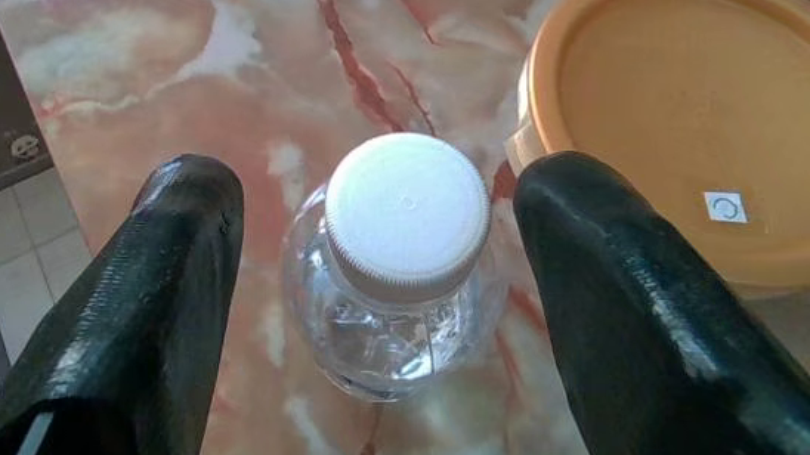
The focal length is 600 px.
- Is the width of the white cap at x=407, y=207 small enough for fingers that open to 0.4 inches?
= no
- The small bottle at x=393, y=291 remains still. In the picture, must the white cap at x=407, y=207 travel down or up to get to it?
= down
